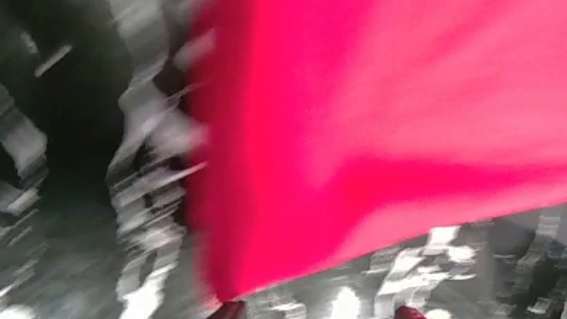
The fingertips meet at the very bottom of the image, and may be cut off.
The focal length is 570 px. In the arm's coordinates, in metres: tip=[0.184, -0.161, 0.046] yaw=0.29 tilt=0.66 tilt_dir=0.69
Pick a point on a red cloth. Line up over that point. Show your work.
Red cloth: pixel (436, 57)
Going straight down, the gripper lands at: (290, 287)
Error right in the image: about 0.055 m
Error up in the image: about 0.052 m
Image right, in the arm's axes = (cos(yaw), sin(yaw)) = (cos(0.29), sin(0.29)) = (0.958, 0.286)
Image up, in the arm's axes = (-sin(yaw), cos(yaw)) = (-0.286, 0.958)
Move = error right * image right + error up * image up = 0.055 * (0.958, 0.286) + 0.052 * (-0.286, 0.958) = (0.038, 0.066) m
Goal = tip + move = (0.184, -0.161) + (0.038, 0.066) = (0.222, -0.095) m
Distance to move = sqrt(0.038^2 + 0.066^2) = 0.076 m
Already lined up (within 0.02 m)? 0.076 >= 0.02, so no
